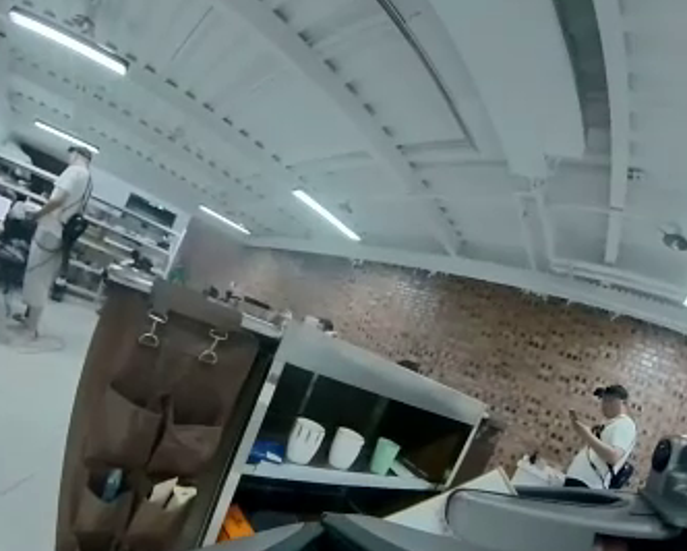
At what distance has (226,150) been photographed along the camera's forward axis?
383.1 cm

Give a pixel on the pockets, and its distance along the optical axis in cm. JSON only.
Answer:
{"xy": [141, 450], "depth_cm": 40.1}

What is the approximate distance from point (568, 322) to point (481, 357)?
966mm

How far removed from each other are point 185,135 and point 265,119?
4.935 feet

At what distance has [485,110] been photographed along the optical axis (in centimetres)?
175.5

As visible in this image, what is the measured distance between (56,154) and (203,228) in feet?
8.766

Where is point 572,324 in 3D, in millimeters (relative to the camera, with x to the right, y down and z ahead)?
(2316, 387, 2821)

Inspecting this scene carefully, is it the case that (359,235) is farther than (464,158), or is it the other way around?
(359,235)

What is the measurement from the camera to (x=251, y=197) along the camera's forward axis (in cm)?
471.9

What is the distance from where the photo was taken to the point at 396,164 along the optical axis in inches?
109.34

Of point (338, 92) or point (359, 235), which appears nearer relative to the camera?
point (338, 92)

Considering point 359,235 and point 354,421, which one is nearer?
point 354,421

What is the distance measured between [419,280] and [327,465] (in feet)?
11.397

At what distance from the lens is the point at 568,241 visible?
2.577 m

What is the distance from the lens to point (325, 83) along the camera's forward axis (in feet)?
7.147

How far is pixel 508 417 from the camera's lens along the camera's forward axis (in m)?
2.730

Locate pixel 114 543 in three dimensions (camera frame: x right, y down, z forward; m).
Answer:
(-0.465, 0.526, 0.382)

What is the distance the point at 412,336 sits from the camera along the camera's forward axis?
3.664 m
